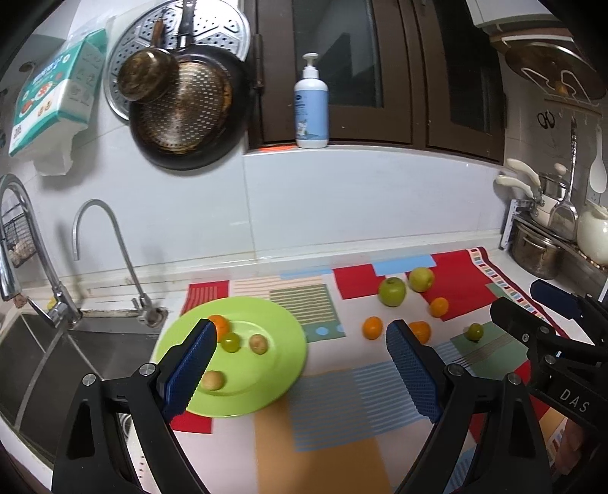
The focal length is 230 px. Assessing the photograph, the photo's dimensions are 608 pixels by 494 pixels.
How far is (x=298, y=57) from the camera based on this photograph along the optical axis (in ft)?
1.12

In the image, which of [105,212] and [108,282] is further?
[108,282]

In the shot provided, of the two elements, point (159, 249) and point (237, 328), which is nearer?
point (237, 328)

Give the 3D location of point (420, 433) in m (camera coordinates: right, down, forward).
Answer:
(0.133, 0.195, 0.181)

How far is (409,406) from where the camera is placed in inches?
8.49

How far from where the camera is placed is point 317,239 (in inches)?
18.19

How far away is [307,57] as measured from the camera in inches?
11.88

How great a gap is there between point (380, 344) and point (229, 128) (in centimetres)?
39.7

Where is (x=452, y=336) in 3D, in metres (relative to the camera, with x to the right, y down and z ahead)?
(0.240, 0.124, 0.299)

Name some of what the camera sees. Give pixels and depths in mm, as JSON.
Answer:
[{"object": "green plate", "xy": [281, 364], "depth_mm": 277}]

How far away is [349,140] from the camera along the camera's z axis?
1.446 feet

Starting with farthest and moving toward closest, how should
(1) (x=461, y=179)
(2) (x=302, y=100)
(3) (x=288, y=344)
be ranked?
1. (1) (x=461, y=179)
2. (2) (x=302, y=100)
3. (3) (x=288, y=344)

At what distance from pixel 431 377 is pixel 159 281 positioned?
51.2cm

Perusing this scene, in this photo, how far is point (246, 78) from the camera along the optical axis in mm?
285

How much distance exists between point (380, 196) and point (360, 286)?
184 millimetres

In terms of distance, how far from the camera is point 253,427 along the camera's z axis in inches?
8.15

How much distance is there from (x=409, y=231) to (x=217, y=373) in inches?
18.35

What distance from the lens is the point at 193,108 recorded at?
0.27 metres
